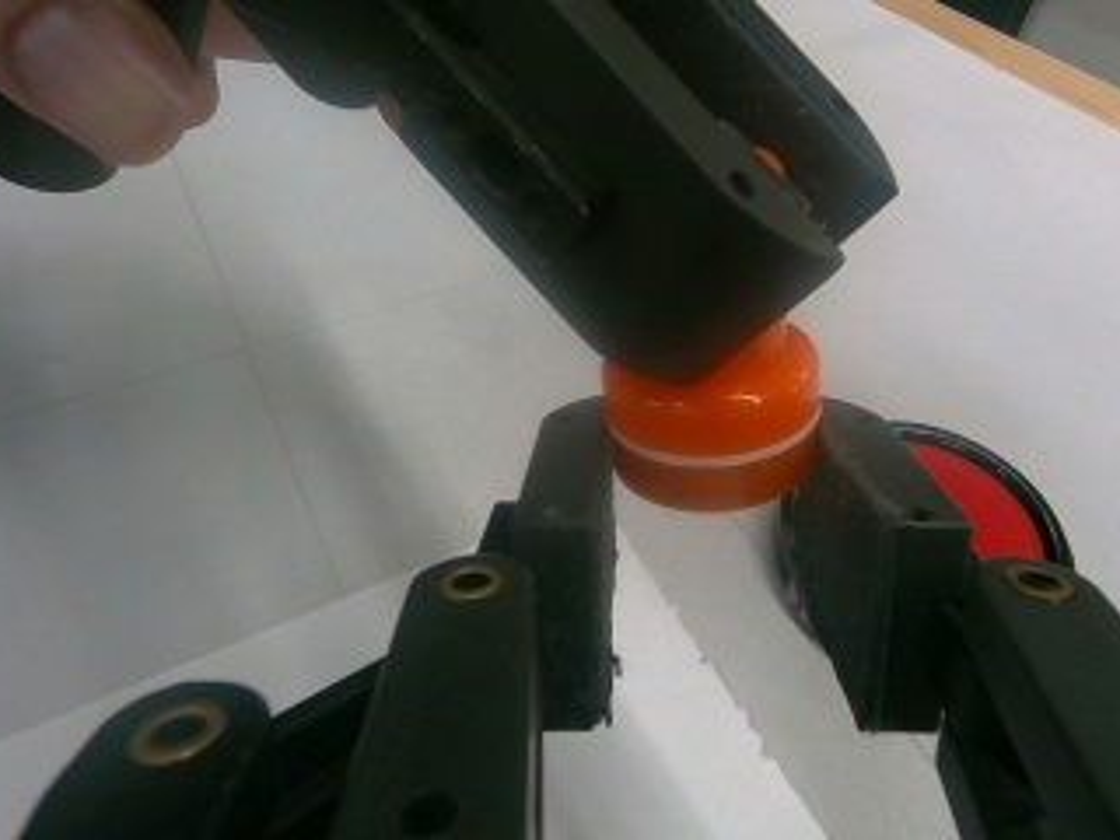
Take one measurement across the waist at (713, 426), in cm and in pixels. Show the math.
Actual size ≈ 2.2 cm
Opposite edges: (616, 448), (821, 402)
Size in the image = √((821 - 616)² + (448 - 402)²) = 210 px
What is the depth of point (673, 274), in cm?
7.6
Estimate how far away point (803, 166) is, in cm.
8.9
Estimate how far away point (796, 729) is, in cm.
15.7
